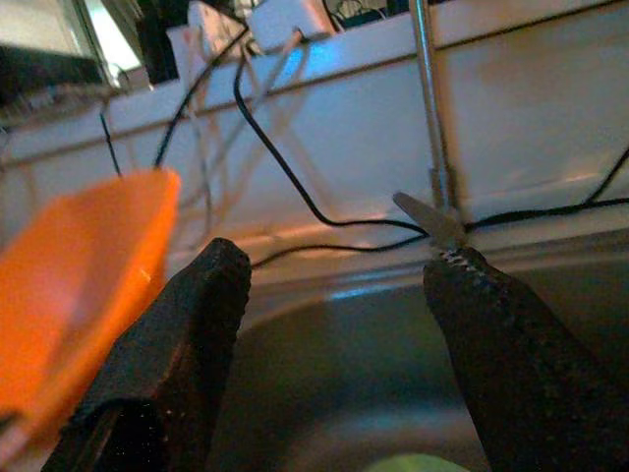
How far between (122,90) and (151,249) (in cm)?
39.1

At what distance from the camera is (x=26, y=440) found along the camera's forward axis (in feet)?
0.386

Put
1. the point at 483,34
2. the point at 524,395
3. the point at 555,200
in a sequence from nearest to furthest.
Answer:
the point at 524,395 → the point at 483,34 → the point at 555,200

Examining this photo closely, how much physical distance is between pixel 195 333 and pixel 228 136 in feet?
1.340

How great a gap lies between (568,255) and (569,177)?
0.357 ft

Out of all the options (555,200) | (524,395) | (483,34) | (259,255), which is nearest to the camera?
(524,395)

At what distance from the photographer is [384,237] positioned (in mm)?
451

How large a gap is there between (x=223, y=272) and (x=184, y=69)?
47.0 centimetres

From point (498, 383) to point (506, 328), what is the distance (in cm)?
1.0

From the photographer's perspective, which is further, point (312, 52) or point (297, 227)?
point (297, 227)

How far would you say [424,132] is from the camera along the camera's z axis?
408 mm

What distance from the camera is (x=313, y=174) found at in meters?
0.449

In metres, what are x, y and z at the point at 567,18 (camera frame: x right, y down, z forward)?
(0.232, -0.195, 0.356)

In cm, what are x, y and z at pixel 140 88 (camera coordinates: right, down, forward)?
(-20.2, -16.4, 44.9)

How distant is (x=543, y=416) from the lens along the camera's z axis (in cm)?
5.9

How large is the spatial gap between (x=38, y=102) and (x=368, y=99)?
353 millimetres

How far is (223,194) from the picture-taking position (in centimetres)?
47.8

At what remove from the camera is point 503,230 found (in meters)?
0.417

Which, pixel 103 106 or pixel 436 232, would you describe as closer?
pixel 436 232

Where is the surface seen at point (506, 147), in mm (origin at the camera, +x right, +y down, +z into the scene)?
(203, -89, 411)

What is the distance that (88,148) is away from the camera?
482mm

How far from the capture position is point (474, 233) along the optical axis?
0.427 m

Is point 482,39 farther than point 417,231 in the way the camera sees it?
No
